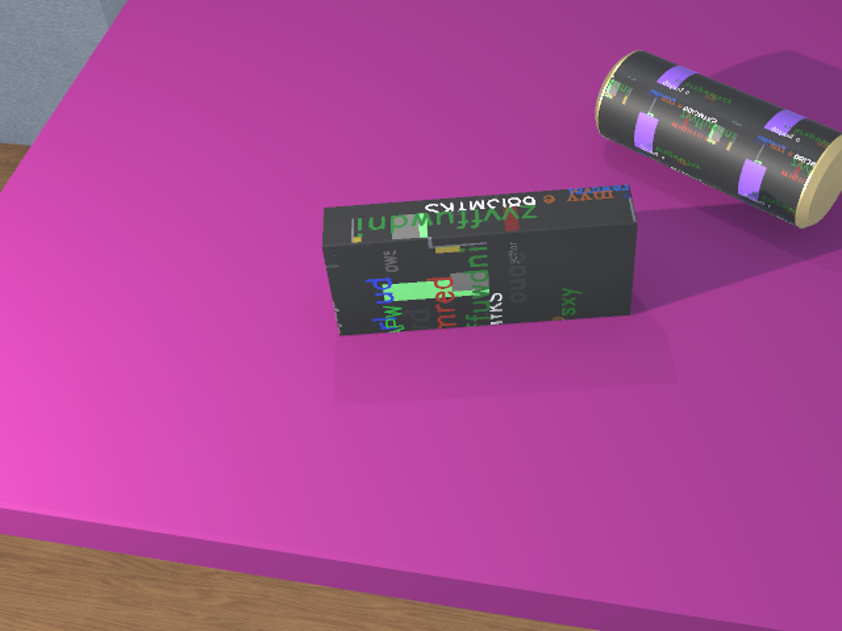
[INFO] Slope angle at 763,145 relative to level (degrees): 37
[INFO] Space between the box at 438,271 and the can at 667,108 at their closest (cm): 7.1
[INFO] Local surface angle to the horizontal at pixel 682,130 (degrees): 59
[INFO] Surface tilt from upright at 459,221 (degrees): 90
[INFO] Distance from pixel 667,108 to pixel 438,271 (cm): 16.6
